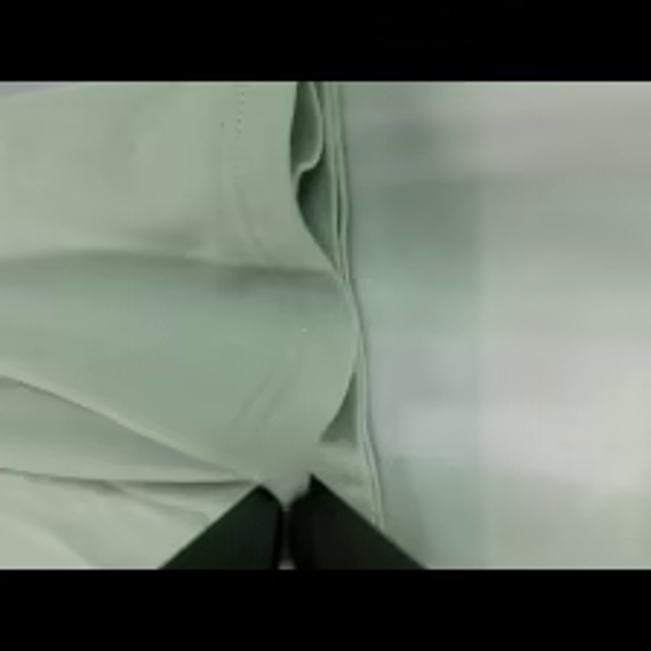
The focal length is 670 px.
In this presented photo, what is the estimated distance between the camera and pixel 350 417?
0.721 ft

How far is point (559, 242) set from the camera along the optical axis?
17.1 centimetres

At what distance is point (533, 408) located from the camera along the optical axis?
0.19 m

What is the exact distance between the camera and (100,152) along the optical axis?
21.8cm

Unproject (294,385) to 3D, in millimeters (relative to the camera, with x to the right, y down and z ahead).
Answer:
(4, 8, 219)

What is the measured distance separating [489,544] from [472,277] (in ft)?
0.30

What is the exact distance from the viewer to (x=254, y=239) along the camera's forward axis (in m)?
0.21

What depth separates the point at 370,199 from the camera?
0.624ft

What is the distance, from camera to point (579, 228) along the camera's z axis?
0.548 feet

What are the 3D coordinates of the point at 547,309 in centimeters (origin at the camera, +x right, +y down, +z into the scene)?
(7.1, -1.4, 18.0)

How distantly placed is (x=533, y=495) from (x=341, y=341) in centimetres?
7.6

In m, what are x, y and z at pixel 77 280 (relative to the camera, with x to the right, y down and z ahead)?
(-0.072, -0.028, 0.233)

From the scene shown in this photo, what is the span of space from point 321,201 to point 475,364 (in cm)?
6.6

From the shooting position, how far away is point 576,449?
0.19 metres

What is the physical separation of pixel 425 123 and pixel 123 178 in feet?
0.32

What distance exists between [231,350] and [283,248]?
1.54 inches

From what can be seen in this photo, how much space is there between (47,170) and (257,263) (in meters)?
0.08

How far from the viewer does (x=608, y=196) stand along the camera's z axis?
0.16 m
